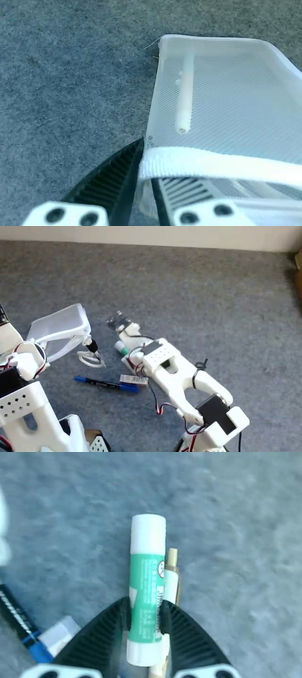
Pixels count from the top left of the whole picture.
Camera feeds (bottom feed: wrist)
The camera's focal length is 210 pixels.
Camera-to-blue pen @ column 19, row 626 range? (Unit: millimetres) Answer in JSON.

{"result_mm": 125}

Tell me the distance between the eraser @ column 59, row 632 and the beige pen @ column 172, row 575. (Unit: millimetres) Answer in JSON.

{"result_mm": 74}

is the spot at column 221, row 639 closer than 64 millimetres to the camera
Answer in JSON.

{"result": false}

